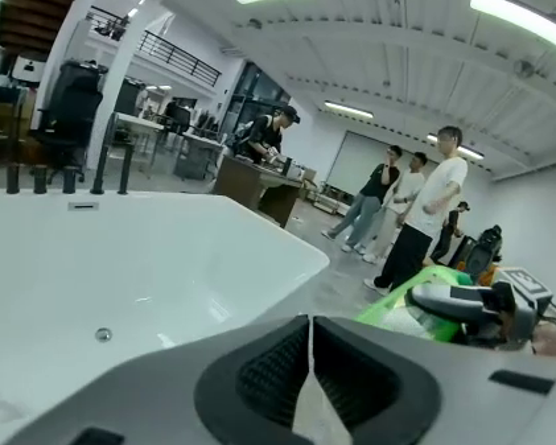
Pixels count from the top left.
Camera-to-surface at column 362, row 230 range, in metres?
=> about 2.84 m
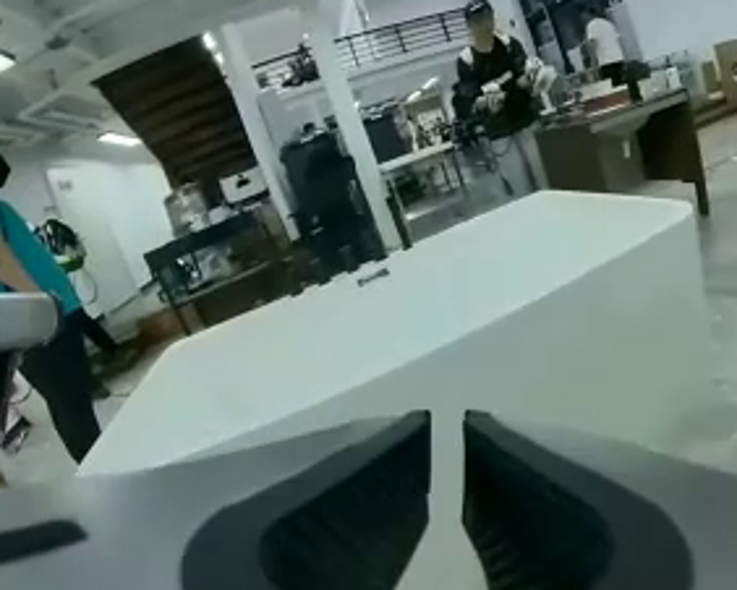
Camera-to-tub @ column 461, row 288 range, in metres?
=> about 0.90 m
